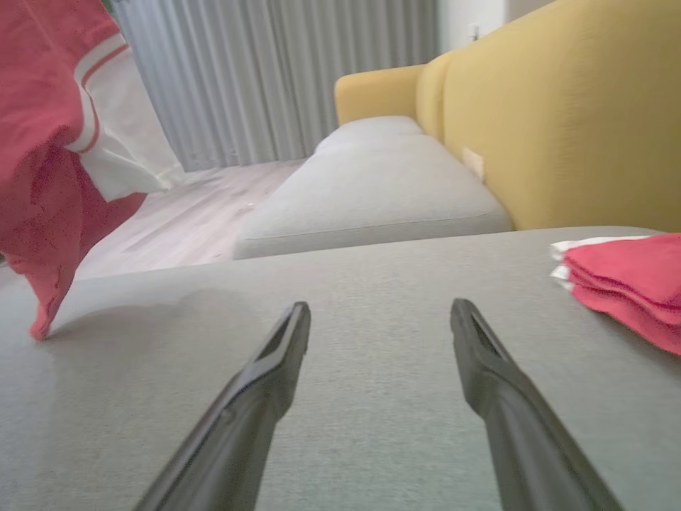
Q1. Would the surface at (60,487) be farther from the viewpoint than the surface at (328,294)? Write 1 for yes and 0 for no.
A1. 0

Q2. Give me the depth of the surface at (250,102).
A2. about 375.3 cm

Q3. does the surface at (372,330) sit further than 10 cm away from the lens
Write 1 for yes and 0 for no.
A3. 1

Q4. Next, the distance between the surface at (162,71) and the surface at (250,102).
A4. about 89.6 cm

